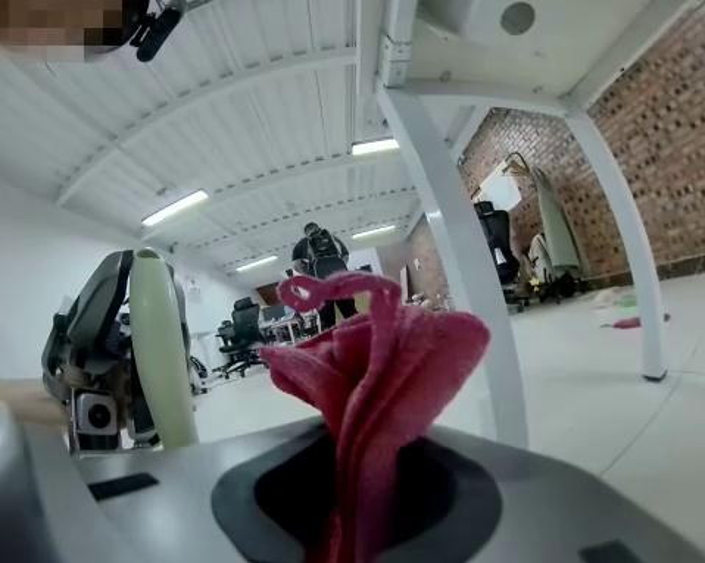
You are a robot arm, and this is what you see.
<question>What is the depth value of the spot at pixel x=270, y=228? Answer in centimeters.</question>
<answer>~496.0 centimeters</answer>
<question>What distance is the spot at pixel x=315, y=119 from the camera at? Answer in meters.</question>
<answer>~2.622 meters</answer>
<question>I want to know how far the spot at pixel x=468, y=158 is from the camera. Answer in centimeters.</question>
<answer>~306.0 centimeters</answer>
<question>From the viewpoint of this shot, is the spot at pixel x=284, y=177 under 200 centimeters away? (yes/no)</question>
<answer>no</answer>
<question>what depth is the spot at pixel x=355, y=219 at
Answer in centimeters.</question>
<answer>~586.6 centimeters</answer>
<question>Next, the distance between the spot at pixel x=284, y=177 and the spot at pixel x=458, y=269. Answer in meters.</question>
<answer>~3.781 meters</answer>
